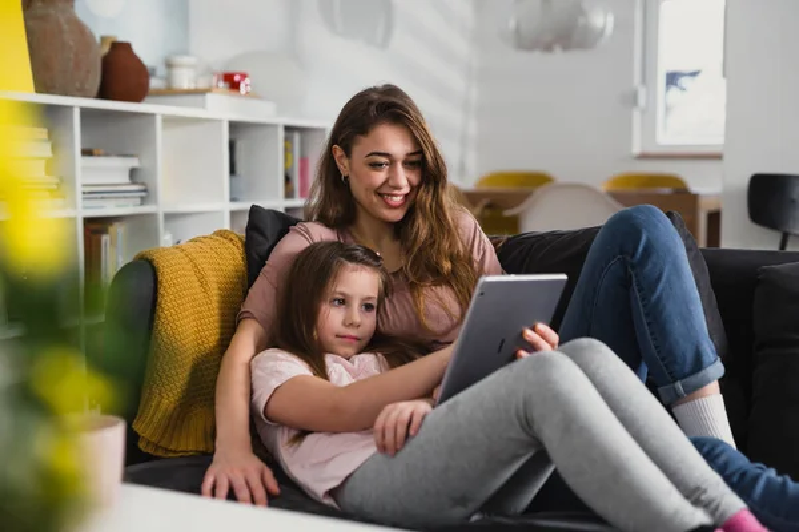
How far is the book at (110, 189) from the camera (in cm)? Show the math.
Edge pixels: (81, 188), (147, 188)
True size: about 21.2 cm
Size in the image = 147 - 81 = 66 px
Focal length: about 980 px
Depth = focal length * true size / size in the image = 980 * 21.2 / 66 = 314.8 cm
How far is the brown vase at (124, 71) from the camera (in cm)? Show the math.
Edge pixels: (123, 41), (123, 101)
True size: about 20.2 cm
Size in the image = 101 - 41 = 60 px
Depth = focal length * true size / size in the image = 980 * 20.2 / 60 = 329.9 cm
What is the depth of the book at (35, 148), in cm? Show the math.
Edge pixels: (15, 149), (51, 149)
True size: about 10.7 cm
Size in the image = 51 - 15 = 36 px
Depth = focal length * true size / size in the image = 980 * 10.7 / 36 = 291.3 cm
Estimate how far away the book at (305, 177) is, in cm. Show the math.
Edge pixels: (305, 156), (305, 198)
True size: about 17.8 cm
Size in the image = 198 - 156 = 42 px
Depth = focal length * true size / size in the image = 980 * 17.8 / 42 = 415.3 cm
